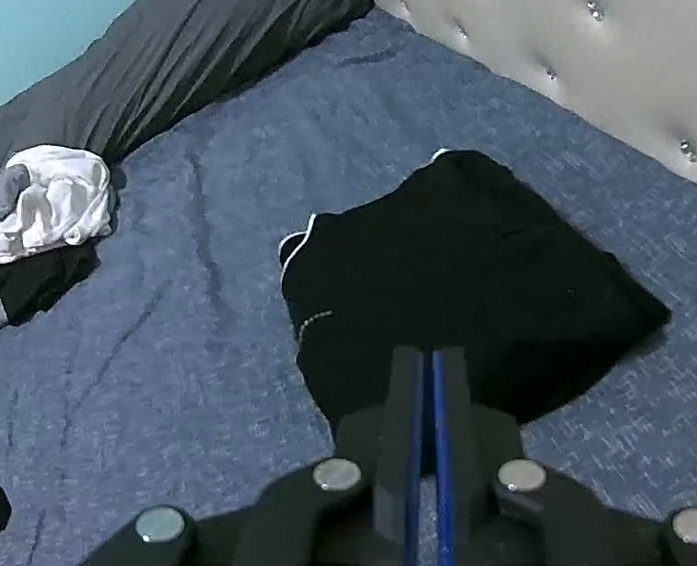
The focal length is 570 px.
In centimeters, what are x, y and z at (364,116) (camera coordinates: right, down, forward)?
(1.8, -21.6, 71.6)

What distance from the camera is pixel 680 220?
1.185 ft

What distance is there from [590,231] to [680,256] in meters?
0.078

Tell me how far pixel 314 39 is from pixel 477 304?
0.746 meters

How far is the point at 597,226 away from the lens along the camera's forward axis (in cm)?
40.5

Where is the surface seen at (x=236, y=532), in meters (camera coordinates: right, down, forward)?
(-0.017, 0.036, 0.076)

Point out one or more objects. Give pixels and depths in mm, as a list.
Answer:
- long dark grey pillow (151, 77): 913 mm

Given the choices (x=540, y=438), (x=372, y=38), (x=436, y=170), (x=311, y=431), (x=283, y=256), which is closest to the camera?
(x=540, y=438)

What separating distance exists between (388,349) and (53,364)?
49.4cm

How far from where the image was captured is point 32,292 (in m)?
0.746

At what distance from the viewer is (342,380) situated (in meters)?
0.378

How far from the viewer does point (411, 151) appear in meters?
0.609

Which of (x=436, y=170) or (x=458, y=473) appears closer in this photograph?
(x=458, y=473)

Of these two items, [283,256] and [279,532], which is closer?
[279,532]

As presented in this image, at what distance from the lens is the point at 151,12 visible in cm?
93.3

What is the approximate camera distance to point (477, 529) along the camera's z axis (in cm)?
7.3

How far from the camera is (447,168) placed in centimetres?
47.7

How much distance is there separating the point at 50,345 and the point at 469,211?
1.886 feet
